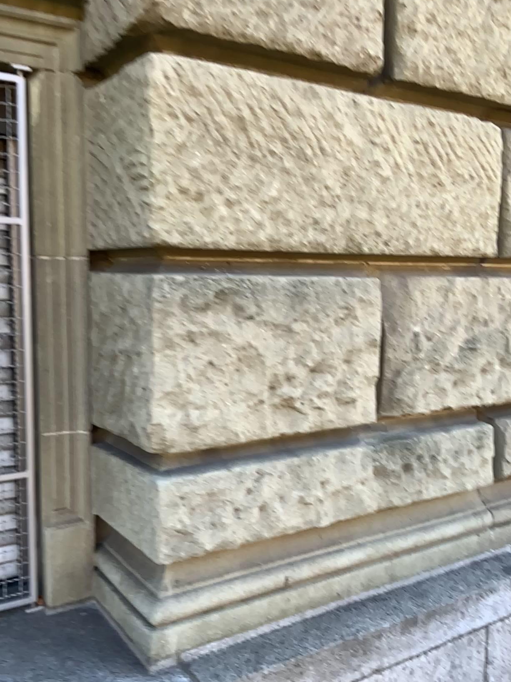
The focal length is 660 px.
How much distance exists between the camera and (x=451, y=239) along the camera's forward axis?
219 centimetres

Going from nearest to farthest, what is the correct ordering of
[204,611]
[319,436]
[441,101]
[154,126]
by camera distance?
[154,126] → [204,611] → [319,436] → [441,101]

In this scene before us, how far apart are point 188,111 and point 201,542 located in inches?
42.7

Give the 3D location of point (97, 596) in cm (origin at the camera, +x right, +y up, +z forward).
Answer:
(-45, -72, 187)

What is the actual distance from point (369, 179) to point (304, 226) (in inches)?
11.0

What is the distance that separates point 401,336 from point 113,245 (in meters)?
0.94

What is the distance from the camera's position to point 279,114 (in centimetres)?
174

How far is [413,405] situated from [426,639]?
738mm

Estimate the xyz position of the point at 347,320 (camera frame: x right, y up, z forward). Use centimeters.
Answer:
(27, 6, 192)

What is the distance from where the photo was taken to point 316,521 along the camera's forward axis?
2.00 metres

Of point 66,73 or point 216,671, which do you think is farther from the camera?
point 66,73

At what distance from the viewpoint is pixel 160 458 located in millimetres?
1693

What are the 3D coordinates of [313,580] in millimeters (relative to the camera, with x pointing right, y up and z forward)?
(173, -715, 1975)

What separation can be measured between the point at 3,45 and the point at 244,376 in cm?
108

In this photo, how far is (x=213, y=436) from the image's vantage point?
1.74 m

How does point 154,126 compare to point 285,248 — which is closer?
point 154,126

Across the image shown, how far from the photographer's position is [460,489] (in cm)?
236

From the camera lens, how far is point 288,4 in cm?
172

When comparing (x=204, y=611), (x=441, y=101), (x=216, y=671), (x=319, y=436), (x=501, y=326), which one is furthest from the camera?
(x=501, y=326)

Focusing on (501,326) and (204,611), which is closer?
(204,611)

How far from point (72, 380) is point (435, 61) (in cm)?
147

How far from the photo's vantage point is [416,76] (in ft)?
6.70

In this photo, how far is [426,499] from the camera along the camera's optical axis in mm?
2264
